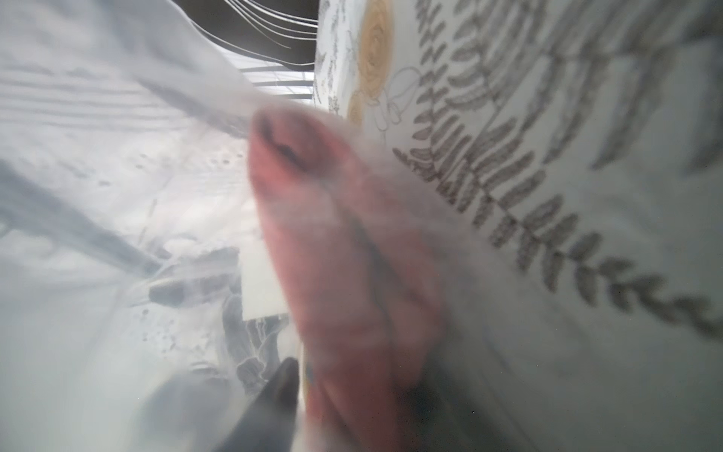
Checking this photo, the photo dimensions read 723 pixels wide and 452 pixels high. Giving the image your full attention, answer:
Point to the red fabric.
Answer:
(344, 254)

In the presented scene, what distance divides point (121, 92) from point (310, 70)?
20.8 centimetres

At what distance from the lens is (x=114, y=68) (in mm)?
256

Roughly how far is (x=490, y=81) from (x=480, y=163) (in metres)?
0.017

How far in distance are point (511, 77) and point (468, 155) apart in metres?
0.018

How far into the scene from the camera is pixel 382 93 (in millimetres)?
108

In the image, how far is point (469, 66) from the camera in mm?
61

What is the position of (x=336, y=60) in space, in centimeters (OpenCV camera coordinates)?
(-1.4, -10.3, 16.9)

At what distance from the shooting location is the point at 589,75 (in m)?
0.039

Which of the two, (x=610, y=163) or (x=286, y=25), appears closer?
(x=610, y=163)

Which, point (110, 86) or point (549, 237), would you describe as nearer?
point (549, 237)

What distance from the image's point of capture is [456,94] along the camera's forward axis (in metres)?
0.066

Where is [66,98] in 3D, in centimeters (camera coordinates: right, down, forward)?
(-31.4, -12.8, 27.2)

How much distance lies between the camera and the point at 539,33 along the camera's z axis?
45 millimetres

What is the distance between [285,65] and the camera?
282mm

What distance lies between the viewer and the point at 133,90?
27.9cm

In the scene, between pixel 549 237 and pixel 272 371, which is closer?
pixel 549 237

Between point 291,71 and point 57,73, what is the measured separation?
225mm
